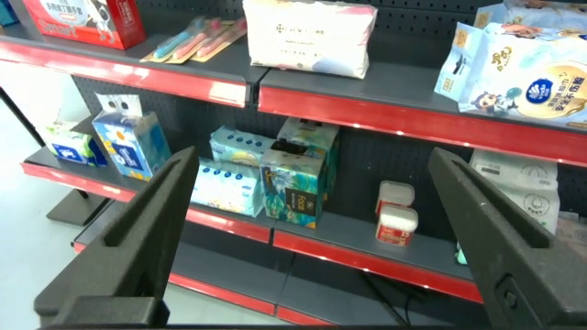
- Let me know the depth of point (306, 128).
- Around 0.716 meters
- Which one's nearer, point (194, 285) or point (415, 16)?
- Point (415, 16)
- between point (200, 236) and point (565, 216) which is further from camera
- Point (200, 236)
- Is point (92, 48) farther from the camera than point (559, 123), or is it the other way around?
- Point (92, 48)
- Between point (92, 48) and point (200, 236), what's the distance?
- Around 0.702 meters
